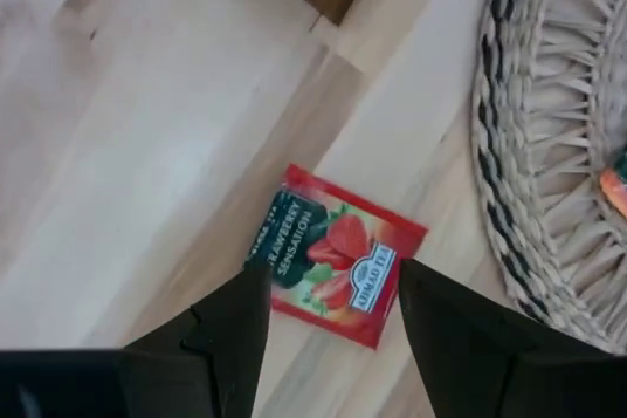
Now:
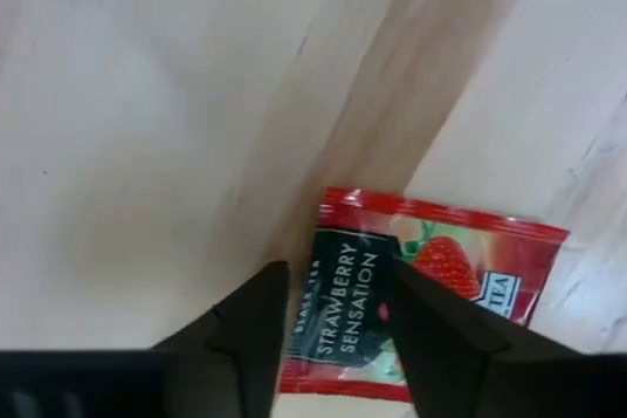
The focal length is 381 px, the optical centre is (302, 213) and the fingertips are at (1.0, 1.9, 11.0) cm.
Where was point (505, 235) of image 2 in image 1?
[390, 224]
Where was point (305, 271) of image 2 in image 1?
[267, 211]
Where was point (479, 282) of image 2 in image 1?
[370, 248]
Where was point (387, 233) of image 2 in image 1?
[319, 202]
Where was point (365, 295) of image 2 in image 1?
[300, 238]
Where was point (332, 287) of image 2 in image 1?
[280, 227]
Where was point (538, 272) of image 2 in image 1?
[407, 251]
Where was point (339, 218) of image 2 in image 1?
[292, 187]
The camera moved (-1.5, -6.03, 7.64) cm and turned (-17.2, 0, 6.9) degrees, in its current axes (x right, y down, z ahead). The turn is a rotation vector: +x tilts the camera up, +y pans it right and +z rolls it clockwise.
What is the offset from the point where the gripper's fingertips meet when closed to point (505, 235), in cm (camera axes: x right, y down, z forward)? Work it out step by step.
In image 1: (390, 224)
Lens distortion: small
Without the rotation = (390, 224) rotated by (17.2, 0, -6.9) degrees = (387, 96)
Disparity in y = 96 − 235 = -139 px
Pixels from centre = 96 − 213 = -117 px
Depth = (focal length × move down − pixels from centre × move ahead) ÷ disparity = (381 × (-6.03) − (-117) × 7.64) ÷ (-139) = (-2297.43 − (-893.88)) ÷ (-139) = -1403.55 ÷ (-139) = 10.1 cm
Right of the camera = (x − centre x) × depth ÷ focal length = (505 − 302) × 10.1 ÷ 381 = 5.4 cm
Down from the camera = (y − centre y) × depth ÷ focal length = (235 − 213) × 10.1 ÷ 381 = 0.6 cm
From the fingertips = (right, down, depth) − fingertips = (5.4, 0.6, 10.1) − (1.0, 1.9, 11.0) = (4.4, -1.3, -0.9) cm
Between the fingers? maybe
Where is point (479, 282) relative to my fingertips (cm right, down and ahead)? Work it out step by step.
In image 1: (370, 248)
Lens distortion: small
Without the rotation = (370, 248) rotated by (17.2, 0, -6.9) degrees = (368, 124)
Disparity in y = 124 − 282 = -158 px
Pixels from centre = 124 − 213 = -89 px
Depth = (focal length × move down − pixels from centre × move ahead) ÷ disparity = (381 × (-6.03) − (-89) × 7.64) ÷ (-158) = (-2297.43 − (-679.96)) ÷ (-158) = -1617.47 ÷ (-158) = 10.2 cm
Right of the camera = (x − centre x) × depth ÷ focal length = (479 − 302) × 10.2 ÷ 381 = 4.7 cm
Down from the camera = (y − centre y) × depth ÷ focal length = (282 − 213) × 10.2 ÷ 381 = 1.8 cm
From the fingertips = (right, down, depth) − fingertips = (4.7, 1.8, 10.2) − (1.0, 1.9, 11.0) = (3.7, -0.1, -0.8) cm
Between the fingers? maybe
